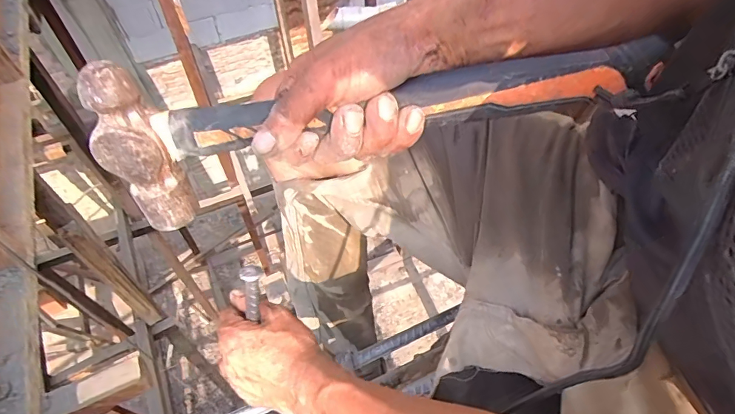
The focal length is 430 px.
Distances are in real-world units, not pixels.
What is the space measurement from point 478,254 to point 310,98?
7.71 inches

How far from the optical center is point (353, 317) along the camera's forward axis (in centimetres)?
59.0

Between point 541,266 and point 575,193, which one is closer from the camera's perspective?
point 541,266

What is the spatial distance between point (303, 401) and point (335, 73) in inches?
9.77

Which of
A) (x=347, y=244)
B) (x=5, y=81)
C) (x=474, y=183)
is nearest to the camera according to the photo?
(x=474, y=183)

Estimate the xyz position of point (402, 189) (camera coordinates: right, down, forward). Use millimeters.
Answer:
(35, -17, 423)

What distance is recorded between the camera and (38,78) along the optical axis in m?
1.522

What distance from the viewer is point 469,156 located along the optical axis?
1.315 ft

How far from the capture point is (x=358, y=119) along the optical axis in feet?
0.879

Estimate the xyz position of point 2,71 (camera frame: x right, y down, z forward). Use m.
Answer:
(-0.943, -0.351, 1.120)

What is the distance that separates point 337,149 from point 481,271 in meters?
0.162

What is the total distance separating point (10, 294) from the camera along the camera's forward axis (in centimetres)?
80.4

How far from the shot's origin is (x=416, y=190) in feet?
1.370

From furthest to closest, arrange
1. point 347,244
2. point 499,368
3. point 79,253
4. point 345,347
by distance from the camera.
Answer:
point 79,253 → point 345,347 → point 347,244 → point 499,368

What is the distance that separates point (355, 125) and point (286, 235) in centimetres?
31.6

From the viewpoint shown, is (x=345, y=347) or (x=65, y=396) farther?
(x=65, y=396)

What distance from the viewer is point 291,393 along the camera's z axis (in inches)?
13.83

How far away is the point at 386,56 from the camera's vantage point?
0.808 ft

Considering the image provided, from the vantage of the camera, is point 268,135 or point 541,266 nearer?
point 268,135

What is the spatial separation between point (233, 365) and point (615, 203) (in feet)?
1.115

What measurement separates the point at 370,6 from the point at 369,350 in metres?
2.191

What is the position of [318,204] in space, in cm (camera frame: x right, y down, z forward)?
(-5.9, -0.3, 51.7)

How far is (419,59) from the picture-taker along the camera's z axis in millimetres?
262
